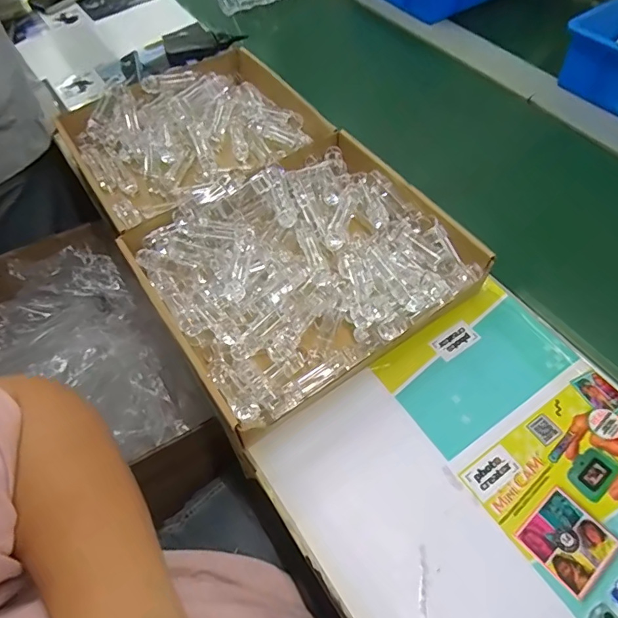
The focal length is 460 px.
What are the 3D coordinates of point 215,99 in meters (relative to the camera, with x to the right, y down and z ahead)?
(-0.136, -0.306, 0.675)

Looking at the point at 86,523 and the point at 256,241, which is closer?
the point at 86,523

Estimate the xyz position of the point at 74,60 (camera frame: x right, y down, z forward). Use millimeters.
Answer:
(-467, -495, 921)

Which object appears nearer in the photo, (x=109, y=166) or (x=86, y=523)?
(x=86, y=523)

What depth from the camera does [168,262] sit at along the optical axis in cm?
51.9

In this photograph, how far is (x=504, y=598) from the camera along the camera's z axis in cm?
36.3

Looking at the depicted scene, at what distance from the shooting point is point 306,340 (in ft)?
1.548

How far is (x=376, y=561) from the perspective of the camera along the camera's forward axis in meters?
0.389

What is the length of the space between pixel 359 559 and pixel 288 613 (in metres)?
0.127

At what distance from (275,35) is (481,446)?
0.957 m

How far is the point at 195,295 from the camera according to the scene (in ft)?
1.646

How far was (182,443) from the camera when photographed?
55.1cm

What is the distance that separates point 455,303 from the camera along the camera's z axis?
51.5 centimetres

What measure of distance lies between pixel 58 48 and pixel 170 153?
0.492 metres

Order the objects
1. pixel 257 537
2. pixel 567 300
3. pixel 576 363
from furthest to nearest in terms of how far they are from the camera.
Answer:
pixel 567 300, pixel 257 537, pixel 576 363

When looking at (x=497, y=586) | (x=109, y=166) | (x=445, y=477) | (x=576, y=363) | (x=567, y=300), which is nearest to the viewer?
(x=497, y=586)

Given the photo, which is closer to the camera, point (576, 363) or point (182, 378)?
point (576, 363)

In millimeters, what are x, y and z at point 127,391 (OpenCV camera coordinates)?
(-258, 118, 658)

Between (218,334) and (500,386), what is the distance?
28.7 centimetres

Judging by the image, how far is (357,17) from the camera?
99.3 cm

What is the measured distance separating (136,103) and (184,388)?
0.423 m

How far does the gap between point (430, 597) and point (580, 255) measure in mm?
766

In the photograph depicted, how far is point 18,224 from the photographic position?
90.2cm
